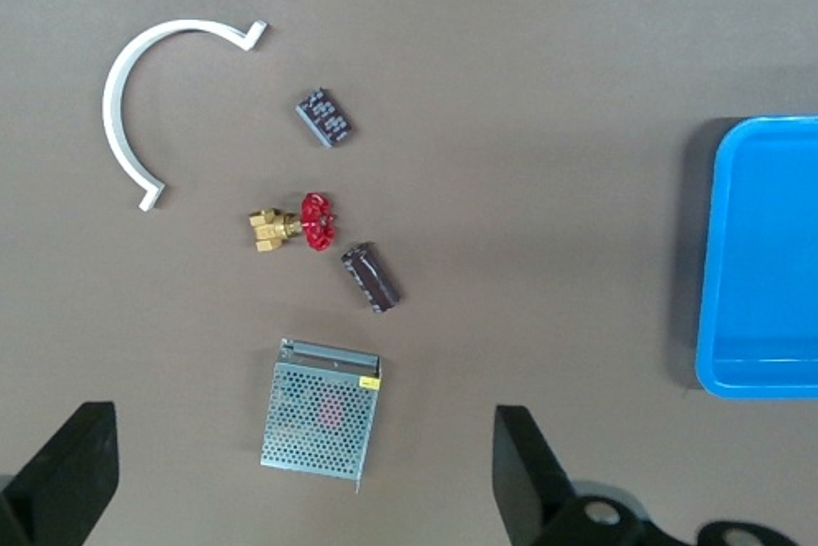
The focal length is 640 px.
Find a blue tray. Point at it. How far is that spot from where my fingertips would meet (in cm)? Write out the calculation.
Where the fingertips would meet: pixel (304, 440), depth ≈ 16.4 cm
Blue tray: pixel (785, 282), depth ≈ 60.2 cm
Ahead = object depth - fingertip depth = 60.2 - 16.4 = 43.8 cm
Right of the fingertips ≈ 42.9 cm
Down from the fingertips ≈ 1.8 cm
Distance = sqrt(ahead^2 + right^2 + down^2) = sqrt(43.8^2 + 42.9^2 + 1.8^2) = 61.3 cm
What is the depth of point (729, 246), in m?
0.595
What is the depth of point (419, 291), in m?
0.614
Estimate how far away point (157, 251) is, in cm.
61.2
